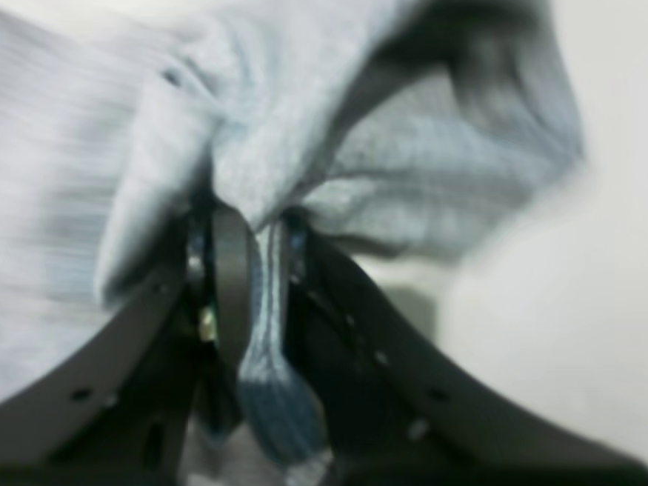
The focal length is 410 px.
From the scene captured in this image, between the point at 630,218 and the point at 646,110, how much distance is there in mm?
34

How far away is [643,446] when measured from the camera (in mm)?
156

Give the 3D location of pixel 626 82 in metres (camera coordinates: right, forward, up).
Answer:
(0.095, 0.139, 0.051)

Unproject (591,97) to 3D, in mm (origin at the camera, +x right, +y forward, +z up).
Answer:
(86, 140, 47)

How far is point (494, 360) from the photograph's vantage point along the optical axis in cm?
15.8

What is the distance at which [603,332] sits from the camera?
0.498ft

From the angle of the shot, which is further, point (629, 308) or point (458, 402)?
point (629, 308)

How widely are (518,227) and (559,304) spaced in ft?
0.105

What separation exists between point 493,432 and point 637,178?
0.129m

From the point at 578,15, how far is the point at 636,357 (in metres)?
0.117

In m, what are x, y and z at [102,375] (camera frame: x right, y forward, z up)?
(-0.033, 0.057, -0.020)

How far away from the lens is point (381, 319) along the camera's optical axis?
0.251 ft

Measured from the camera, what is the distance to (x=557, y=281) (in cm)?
15.1

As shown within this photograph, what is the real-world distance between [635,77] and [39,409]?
0.582ft

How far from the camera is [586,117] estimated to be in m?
0.141

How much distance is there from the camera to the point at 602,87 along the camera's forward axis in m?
0.140

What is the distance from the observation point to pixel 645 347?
151mm

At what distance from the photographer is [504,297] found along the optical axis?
154 millimetres
